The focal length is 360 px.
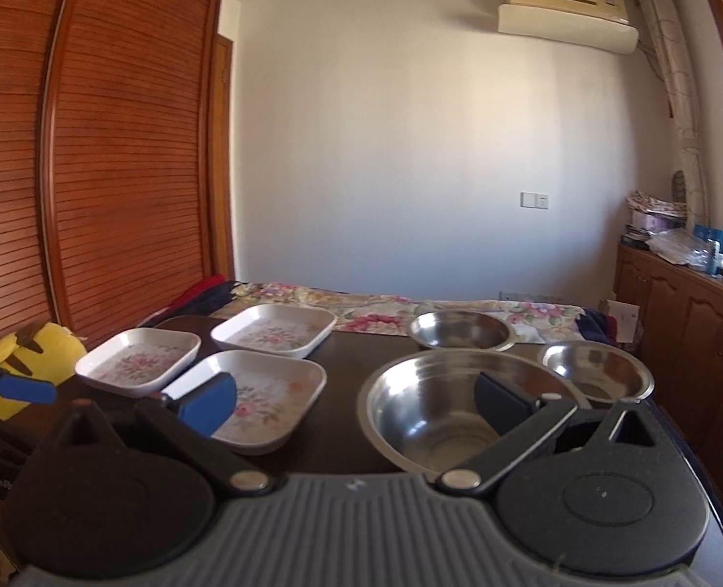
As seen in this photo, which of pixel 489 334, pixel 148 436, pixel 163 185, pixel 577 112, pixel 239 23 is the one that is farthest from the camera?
pixel 239 23

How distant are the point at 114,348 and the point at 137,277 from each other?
700 millimetres

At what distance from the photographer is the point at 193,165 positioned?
1.198m

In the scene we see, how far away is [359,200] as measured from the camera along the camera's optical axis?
2.129 metres

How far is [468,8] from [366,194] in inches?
55.64

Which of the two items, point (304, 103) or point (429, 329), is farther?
point (304, 103)

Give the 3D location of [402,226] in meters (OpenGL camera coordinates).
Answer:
(0.241, 0.397, -2.110)

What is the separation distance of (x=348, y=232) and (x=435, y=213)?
1.779 feet

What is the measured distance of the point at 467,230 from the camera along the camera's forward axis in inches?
79.66

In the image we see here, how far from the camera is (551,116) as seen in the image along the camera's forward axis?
1715 millimetres

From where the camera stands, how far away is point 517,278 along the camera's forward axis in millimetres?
2018

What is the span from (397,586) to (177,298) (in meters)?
1.337

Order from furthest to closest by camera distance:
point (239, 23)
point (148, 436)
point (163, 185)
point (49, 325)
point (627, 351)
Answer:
point (239, 23), point (627, 351), point (163, 185), point (49, 325), point (148, 436)

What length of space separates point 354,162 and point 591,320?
5.150ft

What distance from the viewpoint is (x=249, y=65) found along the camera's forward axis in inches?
80.49

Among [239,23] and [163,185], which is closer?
[163,185]

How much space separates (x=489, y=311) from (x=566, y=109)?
1.420 m

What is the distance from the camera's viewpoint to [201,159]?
1.222 metres

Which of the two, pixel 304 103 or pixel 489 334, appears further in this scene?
pixel 304 103

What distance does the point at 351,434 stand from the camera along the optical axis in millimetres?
296

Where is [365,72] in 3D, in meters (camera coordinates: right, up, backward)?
(0.026, 1.349, -1.906)

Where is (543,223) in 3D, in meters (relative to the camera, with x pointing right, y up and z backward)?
(1.070, 0.410, -1.898)

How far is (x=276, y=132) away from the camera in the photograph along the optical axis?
213.2 centimetres
